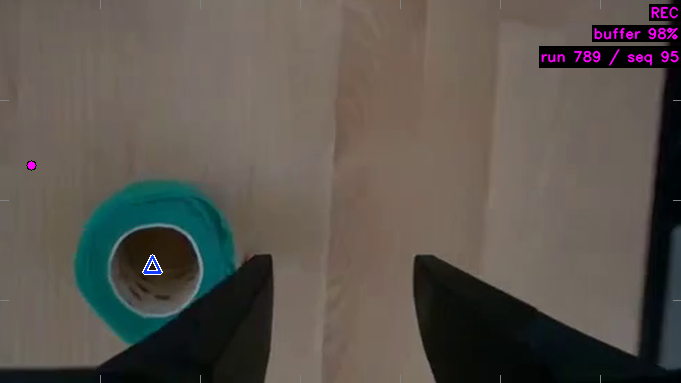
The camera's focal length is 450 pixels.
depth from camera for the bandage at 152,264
170 mm
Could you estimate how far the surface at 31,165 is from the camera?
160 mm
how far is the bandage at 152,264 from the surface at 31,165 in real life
60 mm
